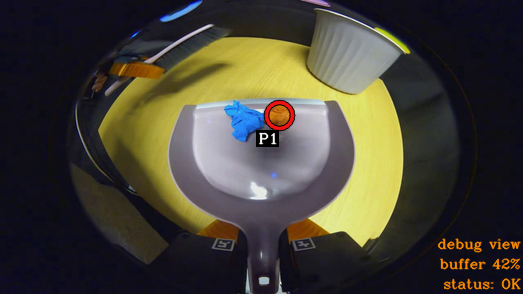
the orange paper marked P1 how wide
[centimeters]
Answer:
About 3.1 centimeters.
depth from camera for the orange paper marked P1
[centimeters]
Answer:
The depth is 15.8 centimeters.
